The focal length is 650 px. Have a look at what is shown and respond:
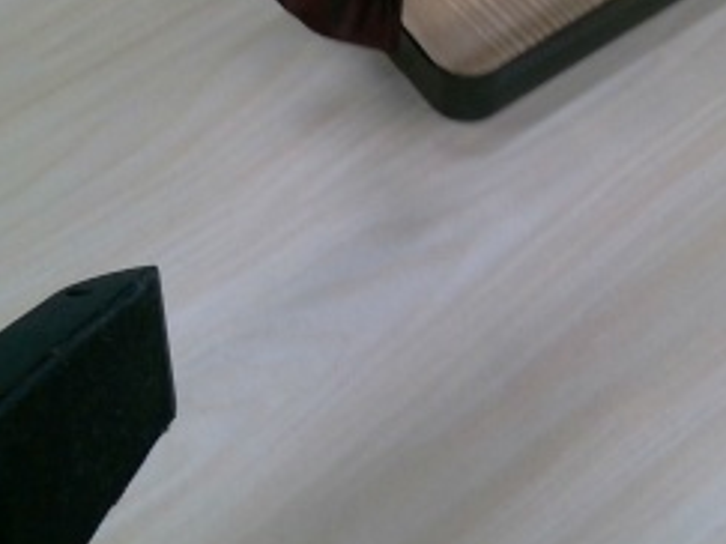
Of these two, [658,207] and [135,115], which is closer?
[658,207]

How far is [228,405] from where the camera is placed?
237 millimetres

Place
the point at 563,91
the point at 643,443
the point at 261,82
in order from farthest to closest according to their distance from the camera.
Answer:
1. the point at 261,82
2. the point at 563,91
3. the point at 643,443

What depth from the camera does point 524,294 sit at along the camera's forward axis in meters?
0.237

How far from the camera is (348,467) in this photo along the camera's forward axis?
0.223 m

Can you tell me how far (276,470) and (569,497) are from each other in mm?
100

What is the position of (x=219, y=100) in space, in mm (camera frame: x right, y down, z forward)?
(-60, -73, 286)

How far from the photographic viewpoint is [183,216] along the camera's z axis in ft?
0.878

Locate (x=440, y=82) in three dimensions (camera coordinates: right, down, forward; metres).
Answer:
(0.030, -0.072, 0.248)

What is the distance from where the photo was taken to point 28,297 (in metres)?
0.263

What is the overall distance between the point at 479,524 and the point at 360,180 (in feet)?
0.451

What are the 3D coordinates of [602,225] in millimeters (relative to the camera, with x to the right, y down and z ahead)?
(92, -18, 242)

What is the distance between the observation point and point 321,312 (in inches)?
9.65

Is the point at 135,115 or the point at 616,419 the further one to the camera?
the point at 135,115

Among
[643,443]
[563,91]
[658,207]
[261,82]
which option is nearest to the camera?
[643,443]

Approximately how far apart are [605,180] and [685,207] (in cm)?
3.3

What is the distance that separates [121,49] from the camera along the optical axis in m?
0.304

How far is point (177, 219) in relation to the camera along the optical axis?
26.8 cm

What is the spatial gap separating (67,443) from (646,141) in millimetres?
242

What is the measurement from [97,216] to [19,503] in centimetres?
22.4

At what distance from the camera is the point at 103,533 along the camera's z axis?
0.744ft

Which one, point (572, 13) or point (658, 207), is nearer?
point (658, 207)

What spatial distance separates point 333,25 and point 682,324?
0.166 metres
